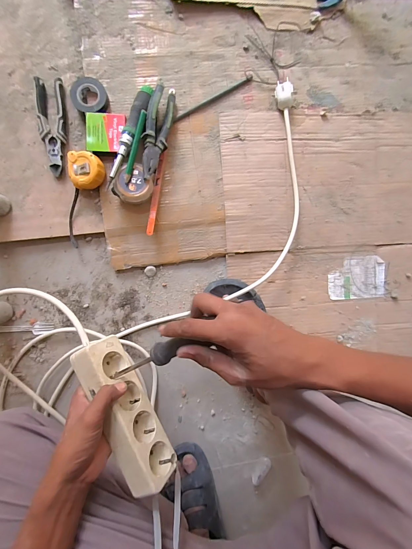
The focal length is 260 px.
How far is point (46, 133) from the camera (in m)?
0.496
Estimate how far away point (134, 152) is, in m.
0.479
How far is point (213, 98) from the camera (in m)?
0.533
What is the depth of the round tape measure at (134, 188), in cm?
50.6
